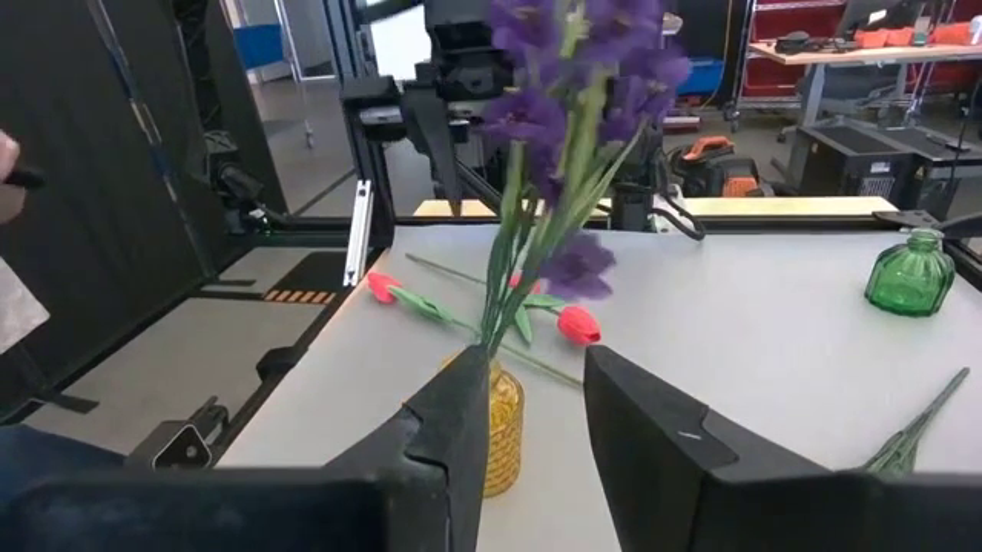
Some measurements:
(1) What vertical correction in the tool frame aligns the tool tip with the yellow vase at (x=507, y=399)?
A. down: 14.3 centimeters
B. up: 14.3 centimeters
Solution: A
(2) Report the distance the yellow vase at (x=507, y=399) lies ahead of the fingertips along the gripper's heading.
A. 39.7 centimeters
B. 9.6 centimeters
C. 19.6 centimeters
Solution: C
